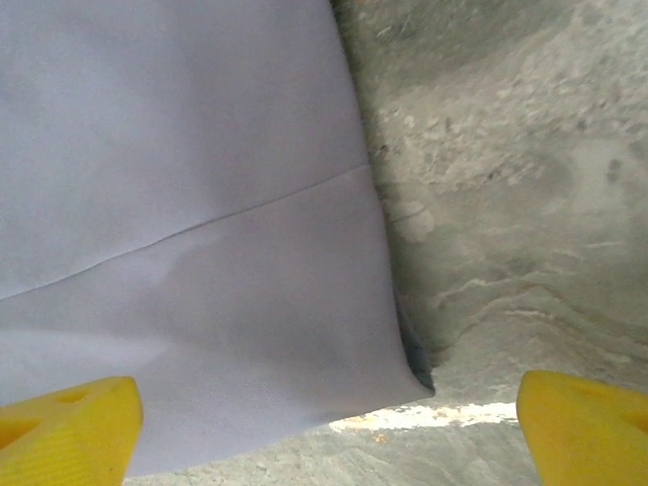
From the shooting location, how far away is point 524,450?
4.38 inches

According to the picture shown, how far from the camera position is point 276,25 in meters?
0.121

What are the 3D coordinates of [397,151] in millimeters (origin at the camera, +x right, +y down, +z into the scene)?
(21, -26, 114)

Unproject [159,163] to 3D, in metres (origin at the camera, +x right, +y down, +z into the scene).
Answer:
(-0.064, -0.031, 0.151)

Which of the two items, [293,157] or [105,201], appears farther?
[105,201]

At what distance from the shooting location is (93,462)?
7.7 cm

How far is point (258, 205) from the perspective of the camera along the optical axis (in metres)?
0.136

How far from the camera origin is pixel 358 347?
12.7 centimetres

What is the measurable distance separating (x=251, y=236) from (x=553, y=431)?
0.102m

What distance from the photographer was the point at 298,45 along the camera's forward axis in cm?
12.0

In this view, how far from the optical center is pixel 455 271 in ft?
0.367

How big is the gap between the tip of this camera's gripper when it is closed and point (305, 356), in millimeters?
45

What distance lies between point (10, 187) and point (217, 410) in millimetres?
151

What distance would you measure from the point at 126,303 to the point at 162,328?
0.073 ft

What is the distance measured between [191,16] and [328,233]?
0.088 meters

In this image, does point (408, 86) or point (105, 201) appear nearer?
point (408, 86)

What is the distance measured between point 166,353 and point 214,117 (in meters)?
0.099

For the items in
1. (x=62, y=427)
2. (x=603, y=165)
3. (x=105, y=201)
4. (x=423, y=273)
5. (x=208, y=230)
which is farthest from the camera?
(x=105, y=201)

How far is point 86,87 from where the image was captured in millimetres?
162

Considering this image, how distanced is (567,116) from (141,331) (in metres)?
0.172

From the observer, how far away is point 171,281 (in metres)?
0.158

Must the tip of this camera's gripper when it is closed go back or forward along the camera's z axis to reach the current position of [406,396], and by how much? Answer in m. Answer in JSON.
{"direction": "forward", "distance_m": 0.031}

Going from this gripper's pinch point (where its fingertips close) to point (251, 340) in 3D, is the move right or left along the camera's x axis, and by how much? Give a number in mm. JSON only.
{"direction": "left", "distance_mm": 28}

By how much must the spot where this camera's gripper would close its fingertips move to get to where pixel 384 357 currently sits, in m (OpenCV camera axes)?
(0.017, 0.000, 0.031)

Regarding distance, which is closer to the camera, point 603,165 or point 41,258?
point 603,165

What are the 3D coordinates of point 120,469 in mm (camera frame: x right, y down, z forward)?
(-45, 50, 87)

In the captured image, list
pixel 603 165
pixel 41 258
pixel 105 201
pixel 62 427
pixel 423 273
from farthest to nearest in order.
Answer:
pixel 41 258, pixel 105 201, pixel 423 273, pixel 603 165, pixel 62 427
